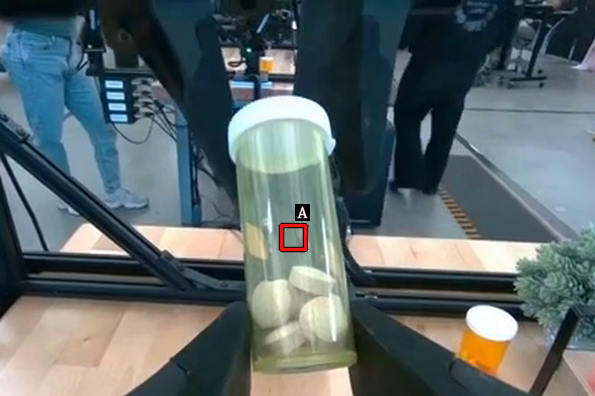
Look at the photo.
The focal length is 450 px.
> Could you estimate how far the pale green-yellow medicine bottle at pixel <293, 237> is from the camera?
10.0 centimeters from the camera.
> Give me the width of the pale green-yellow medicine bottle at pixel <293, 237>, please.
Something like 2.2 centimeters.
